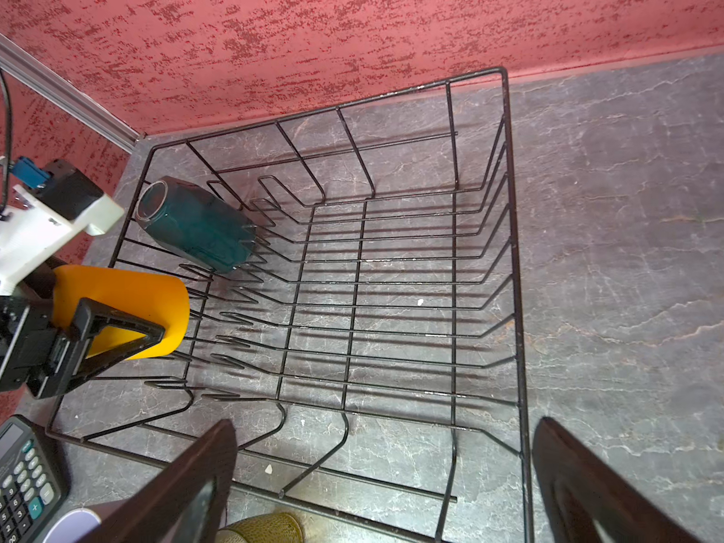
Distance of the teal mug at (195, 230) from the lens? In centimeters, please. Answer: 34.9 cm
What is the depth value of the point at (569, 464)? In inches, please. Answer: 3.0 in
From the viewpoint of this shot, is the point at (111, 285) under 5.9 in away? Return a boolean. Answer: false
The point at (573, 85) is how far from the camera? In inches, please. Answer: 13.8 in
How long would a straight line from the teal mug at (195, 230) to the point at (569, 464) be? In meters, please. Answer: 0.373 m
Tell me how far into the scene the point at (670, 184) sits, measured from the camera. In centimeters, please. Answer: 28.2 cm
